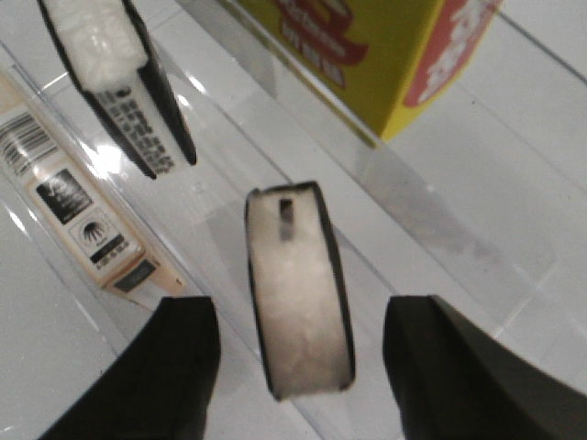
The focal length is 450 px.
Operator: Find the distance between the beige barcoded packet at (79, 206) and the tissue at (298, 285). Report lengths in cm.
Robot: They're about 11.6 cm apart.
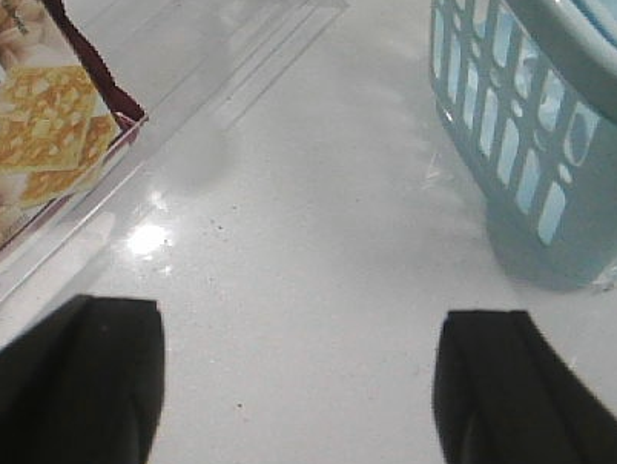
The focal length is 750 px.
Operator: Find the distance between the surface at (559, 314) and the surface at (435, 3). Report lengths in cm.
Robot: They're about 17.2 cm apart.
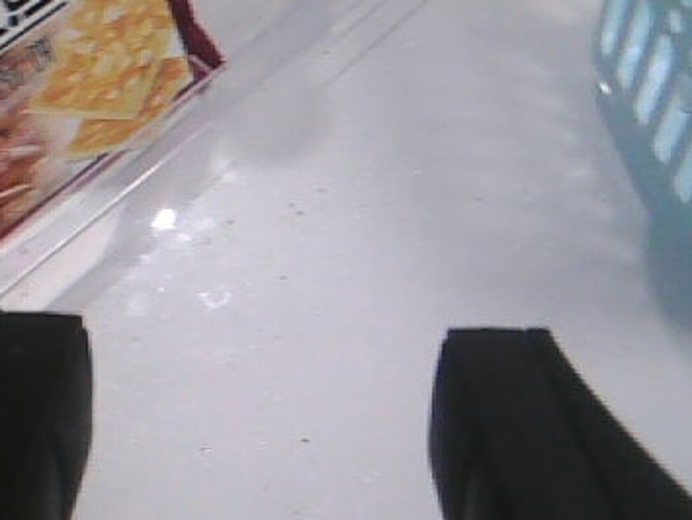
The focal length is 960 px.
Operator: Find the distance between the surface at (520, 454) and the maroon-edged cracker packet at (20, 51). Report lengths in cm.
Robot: They're about 29.9 cm apart.
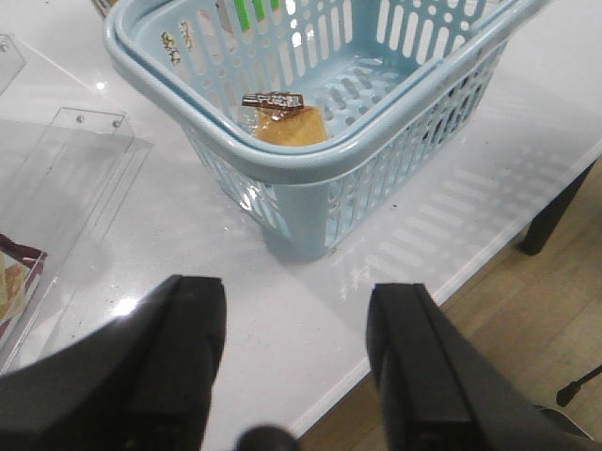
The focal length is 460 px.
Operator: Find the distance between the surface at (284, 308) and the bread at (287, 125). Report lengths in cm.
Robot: They're about 17.3 cm apart.
